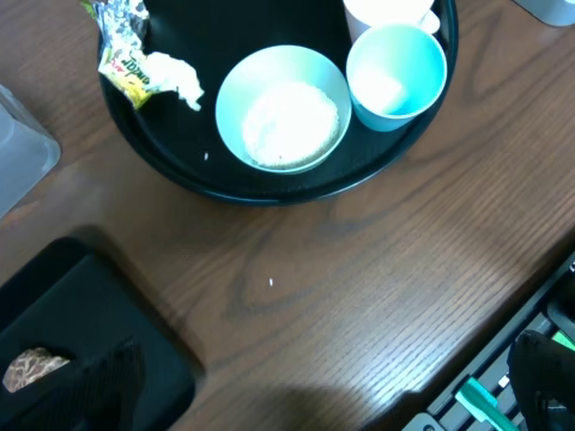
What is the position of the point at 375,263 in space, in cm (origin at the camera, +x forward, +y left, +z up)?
(35.1, -8.1, -4.5)

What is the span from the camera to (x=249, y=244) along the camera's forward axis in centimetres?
37.2

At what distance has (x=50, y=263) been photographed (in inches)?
15.00

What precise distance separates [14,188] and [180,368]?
235 mm

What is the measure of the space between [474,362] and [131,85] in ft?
1.327

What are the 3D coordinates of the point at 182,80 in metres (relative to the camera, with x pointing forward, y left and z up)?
(0.386, 0.100, 0.130)

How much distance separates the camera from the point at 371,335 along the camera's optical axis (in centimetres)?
34.0

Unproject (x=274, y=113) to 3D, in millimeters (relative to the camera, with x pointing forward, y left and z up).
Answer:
(377, 11, 98)

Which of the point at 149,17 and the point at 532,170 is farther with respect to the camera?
the point at 149,17

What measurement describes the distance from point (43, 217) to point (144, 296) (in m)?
0.134

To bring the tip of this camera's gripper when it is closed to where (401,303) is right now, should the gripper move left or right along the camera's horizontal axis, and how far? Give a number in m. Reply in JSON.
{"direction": "right", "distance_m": 0.094}

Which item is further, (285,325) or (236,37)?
(236,37)

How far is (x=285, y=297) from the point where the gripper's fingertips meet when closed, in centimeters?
26.6

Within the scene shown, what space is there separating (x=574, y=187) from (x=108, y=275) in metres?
0.445

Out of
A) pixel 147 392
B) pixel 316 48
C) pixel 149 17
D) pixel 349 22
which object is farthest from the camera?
pixel 149 17

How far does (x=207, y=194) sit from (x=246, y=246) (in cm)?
5.9

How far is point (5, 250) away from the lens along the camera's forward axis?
1.334 ft

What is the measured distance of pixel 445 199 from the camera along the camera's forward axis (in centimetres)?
35.3

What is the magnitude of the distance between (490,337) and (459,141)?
18.3cm

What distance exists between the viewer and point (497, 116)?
0.360 metres

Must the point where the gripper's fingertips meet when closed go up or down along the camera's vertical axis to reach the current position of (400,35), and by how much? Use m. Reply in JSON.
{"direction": "up", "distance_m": 0.177}

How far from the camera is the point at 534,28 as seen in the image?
371 mm

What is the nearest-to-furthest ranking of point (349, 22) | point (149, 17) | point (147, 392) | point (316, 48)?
point (349, 22) → point (147, 392) → point (316, 48) → point (149, 17)

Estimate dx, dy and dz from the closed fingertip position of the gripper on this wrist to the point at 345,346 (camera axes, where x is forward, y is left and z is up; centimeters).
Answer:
(24.7, -4.3, -8.3)

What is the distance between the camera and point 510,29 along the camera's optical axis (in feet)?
1.230

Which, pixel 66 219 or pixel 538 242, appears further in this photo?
pixel 66 219

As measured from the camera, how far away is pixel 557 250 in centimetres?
32.8
